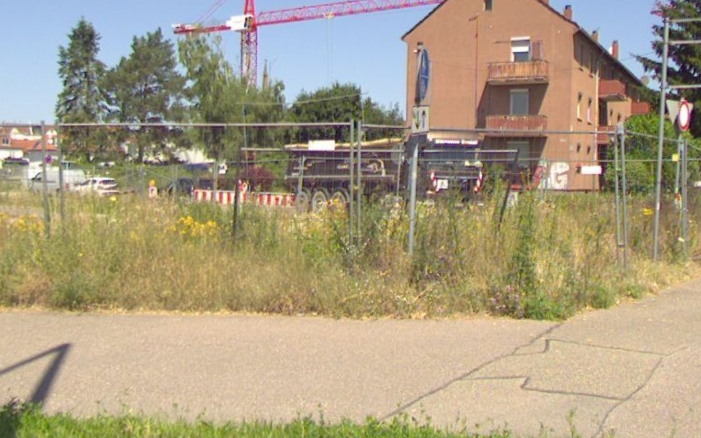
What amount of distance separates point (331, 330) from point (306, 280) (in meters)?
1.11

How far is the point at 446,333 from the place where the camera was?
837 centimetres

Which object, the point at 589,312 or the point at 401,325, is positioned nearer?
the point at 401,325

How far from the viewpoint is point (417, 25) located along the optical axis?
51.8 m

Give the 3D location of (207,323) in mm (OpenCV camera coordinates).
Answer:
(-1353, 956, 8382)

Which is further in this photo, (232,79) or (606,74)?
(232,79)

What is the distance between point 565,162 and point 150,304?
1653 inches

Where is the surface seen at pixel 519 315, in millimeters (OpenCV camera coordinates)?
(1720, 958, 9411)

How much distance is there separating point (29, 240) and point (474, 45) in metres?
43.0

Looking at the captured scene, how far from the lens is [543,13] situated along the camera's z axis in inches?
1928

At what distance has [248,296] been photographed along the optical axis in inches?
365

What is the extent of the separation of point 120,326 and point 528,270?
4328mm

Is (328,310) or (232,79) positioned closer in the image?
(328,310)

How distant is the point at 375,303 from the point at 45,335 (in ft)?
10.9

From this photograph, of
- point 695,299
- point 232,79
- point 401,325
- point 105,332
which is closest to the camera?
point 105,332

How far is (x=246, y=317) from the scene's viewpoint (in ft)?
28.9

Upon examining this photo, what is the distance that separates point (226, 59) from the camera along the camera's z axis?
72.2 meters

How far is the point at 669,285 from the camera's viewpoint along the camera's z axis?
1197 cm

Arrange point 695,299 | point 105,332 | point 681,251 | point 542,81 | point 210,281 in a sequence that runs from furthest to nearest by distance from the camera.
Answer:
point 542,81
point 681,251
point 695,299
point 210,281
point 105,332

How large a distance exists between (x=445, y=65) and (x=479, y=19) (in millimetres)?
3109

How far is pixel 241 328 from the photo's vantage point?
824 centimetres

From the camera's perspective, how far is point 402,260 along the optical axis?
10.0 metres

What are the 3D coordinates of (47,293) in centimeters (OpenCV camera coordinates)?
(-319, 75, 920)
